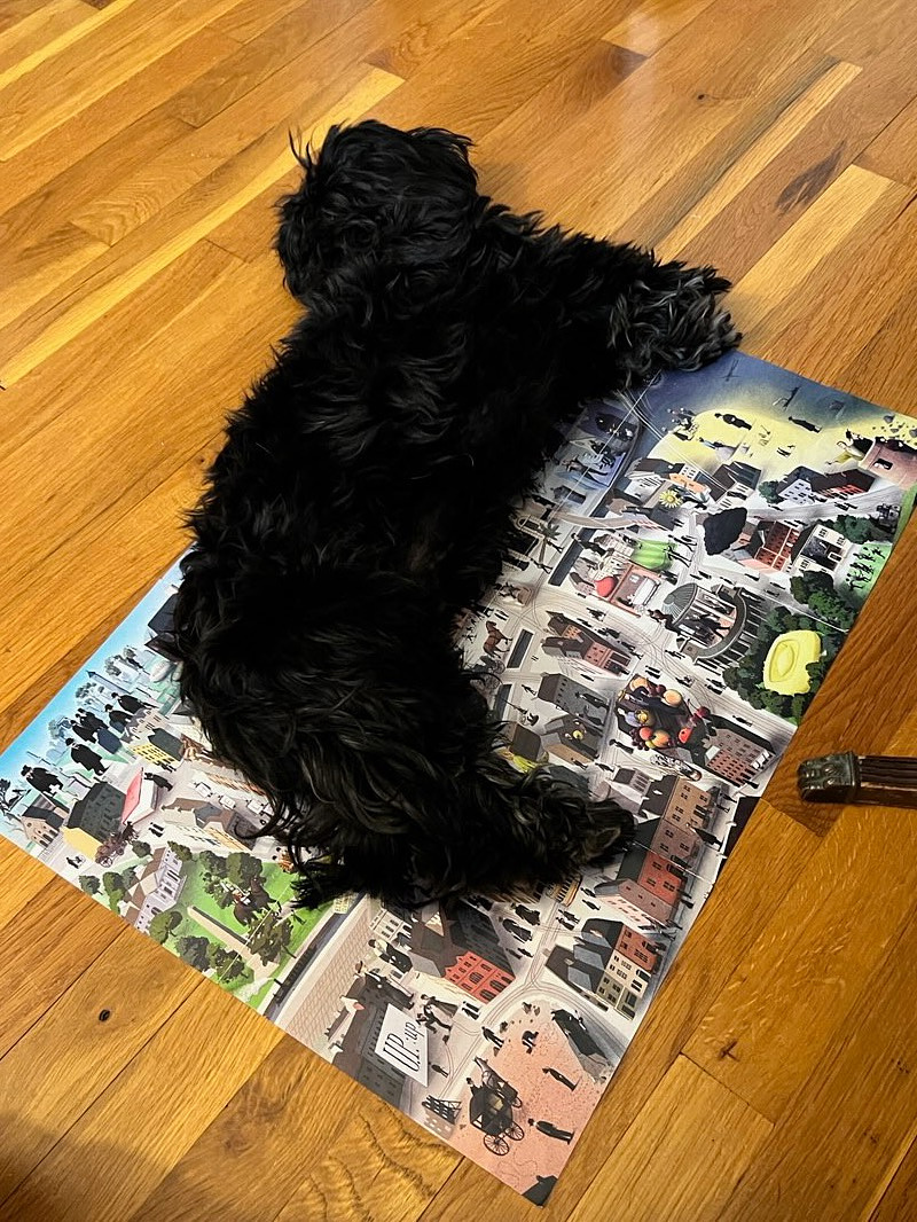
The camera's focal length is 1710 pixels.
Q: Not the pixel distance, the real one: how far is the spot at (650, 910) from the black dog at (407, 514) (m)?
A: 0.34
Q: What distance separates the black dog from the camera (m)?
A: 1.28
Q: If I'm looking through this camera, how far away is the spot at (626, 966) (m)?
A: 1.19
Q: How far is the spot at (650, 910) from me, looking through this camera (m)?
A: 1.20
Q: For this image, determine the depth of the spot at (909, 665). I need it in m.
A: 1.28
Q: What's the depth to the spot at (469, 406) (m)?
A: 1.31
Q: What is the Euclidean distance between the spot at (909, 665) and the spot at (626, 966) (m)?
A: 0.32
